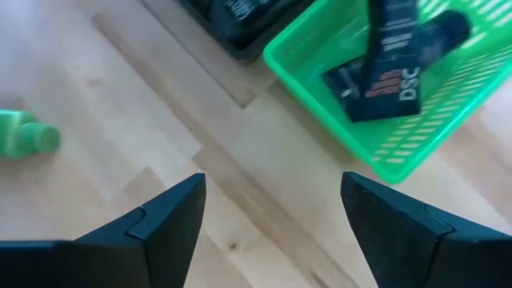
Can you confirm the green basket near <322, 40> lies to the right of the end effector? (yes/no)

yes

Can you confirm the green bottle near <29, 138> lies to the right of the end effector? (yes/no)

no

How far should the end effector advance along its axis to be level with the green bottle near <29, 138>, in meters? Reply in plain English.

Measured along the approach axis, the fingertips are short of the green bottle near <29, 138> by 0.088m.

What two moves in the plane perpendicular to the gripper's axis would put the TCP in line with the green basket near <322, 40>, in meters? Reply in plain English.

The in-plane displacement from the gripper axis to the green basket near <322, 40> amounts to 0.043m right and 0.060m up.

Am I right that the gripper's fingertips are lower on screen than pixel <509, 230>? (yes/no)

No.

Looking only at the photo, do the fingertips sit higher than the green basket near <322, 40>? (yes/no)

No.

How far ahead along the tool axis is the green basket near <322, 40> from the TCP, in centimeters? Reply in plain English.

The approach depth from the fingertips to the green basket near <322, 40> is about 12.6cm.

